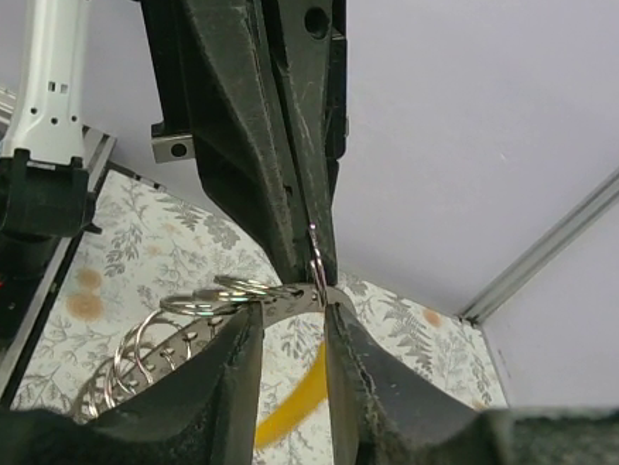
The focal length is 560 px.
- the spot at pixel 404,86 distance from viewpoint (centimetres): 79
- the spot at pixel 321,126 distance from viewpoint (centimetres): 17
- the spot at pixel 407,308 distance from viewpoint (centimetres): 94
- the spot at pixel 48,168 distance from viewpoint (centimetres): 48
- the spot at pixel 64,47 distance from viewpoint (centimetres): 48
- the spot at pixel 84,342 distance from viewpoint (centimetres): 55
